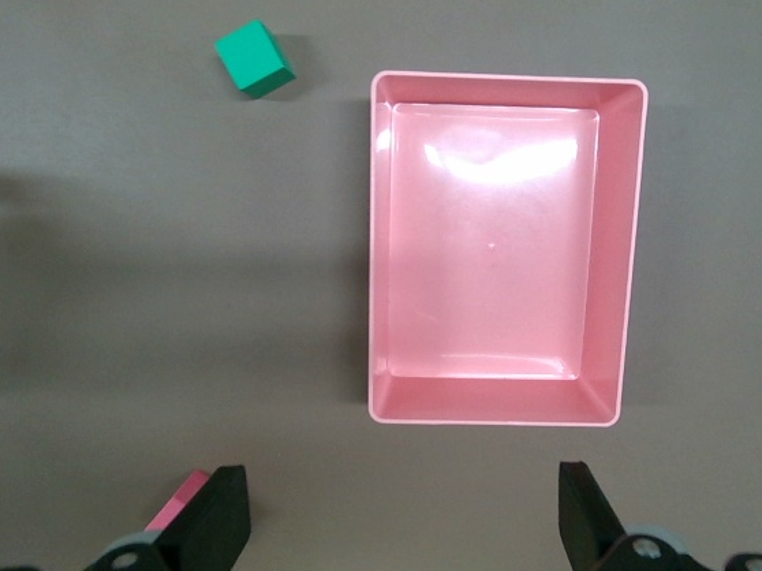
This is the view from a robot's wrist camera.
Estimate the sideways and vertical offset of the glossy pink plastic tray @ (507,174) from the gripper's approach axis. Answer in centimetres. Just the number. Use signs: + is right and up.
[8.8, 12.3]

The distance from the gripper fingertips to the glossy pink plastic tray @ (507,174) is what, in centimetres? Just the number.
44.2

